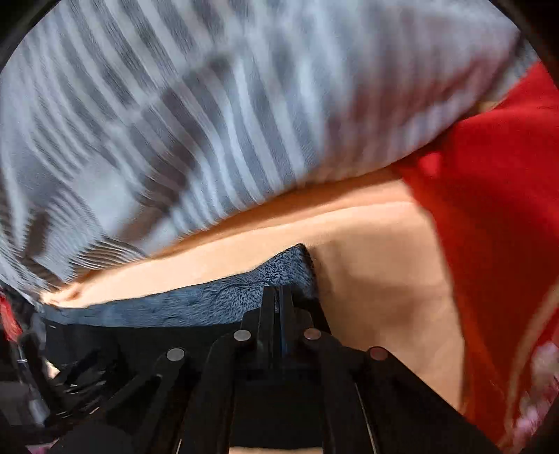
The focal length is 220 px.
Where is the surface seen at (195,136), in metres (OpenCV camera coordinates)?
(-0.047, -0.060, 0.112)

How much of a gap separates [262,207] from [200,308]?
99 mm

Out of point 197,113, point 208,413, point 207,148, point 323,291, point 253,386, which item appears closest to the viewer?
point 208,413

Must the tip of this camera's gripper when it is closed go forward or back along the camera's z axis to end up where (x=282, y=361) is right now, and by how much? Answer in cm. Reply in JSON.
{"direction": "back", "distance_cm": 5.8}

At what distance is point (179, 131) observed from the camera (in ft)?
0.349

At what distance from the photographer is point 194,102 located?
0.094 metres

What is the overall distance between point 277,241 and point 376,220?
3.09 inches

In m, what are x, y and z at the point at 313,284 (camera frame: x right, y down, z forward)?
(0.025, 0.031, 0.139)

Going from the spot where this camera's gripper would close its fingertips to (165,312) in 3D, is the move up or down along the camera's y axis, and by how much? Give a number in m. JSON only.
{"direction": "down", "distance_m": 0.034}

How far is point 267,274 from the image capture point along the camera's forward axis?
0.493 feet

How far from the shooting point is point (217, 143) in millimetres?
117

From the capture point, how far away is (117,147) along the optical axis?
10.7cm

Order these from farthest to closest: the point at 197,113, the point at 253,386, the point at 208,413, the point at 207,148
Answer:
1. the point at 207,148
2. the point at 197,113
3. the point at 253,386
4. the point at 208,413

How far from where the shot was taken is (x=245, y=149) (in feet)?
0.390

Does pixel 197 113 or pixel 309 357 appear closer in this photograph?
pixel 309 357

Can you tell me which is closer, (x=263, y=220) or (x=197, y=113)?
(x=197, y=113)

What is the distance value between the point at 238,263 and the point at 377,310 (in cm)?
11.3

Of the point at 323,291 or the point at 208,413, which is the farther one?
the point at 323,291

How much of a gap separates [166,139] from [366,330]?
0.183 meters

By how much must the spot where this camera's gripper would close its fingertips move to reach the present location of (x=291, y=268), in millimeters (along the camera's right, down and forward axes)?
(9, -16, 15)

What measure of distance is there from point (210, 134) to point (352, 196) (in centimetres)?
11.6

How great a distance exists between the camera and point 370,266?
14.7cm

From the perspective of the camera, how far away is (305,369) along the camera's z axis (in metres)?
0.068

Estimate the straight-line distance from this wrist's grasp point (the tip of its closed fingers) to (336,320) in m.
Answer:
0.051

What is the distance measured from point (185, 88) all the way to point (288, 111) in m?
0.057

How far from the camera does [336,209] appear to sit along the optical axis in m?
0.166

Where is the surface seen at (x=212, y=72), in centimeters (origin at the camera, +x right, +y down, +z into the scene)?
(-3.1, -8.3, 8.2)
